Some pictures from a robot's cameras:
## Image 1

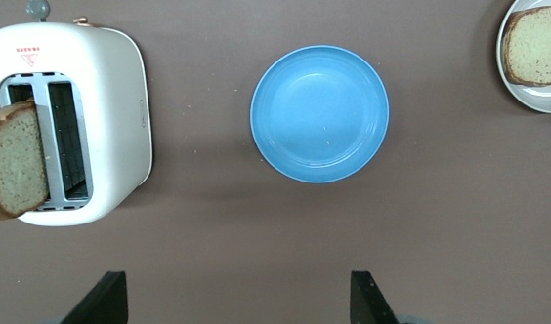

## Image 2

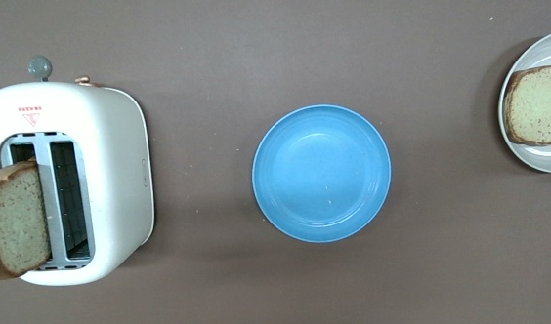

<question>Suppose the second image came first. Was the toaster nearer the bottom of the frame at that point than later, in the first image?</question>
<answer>Yes</answer>
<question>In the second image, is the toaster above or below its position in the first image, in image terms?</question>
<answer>Below</answer>
